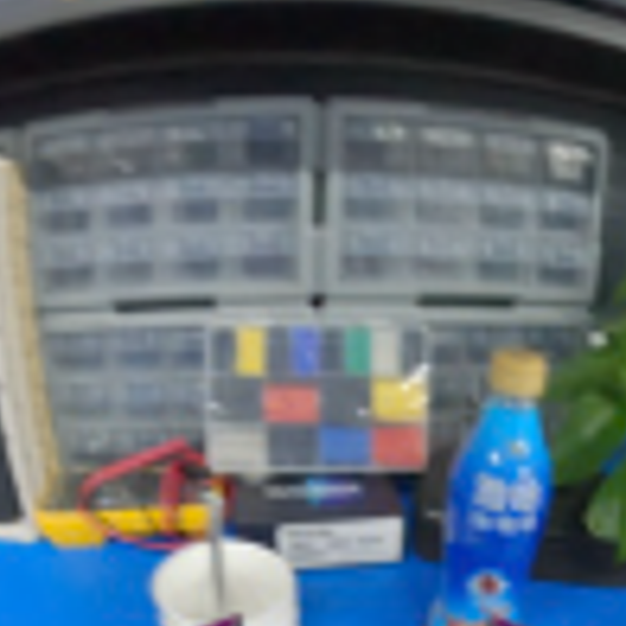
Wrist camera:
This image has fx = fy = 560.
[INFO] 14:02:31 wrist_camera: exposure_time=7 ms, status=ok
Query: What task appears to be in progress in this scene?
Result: No manipulation is evident, although the displayed panel of coloured patches suggests that a camera view may be under test.
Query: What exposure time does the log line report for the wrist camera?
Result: The log line reports an exposure time of 7 ms.
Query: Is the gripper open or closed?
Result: No gripper is visible.
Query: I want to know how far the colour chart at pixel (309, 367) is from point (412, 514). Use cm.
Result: about 15.3 cm
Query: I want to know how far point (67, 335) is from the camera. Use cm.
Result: about 51.2 cm
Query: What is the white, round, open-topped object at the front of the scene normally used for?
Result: It appears to be a cup, which is normally used for holding drinks.
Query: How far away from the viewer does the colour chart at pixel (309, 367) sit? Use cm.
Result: about 48.1 cm
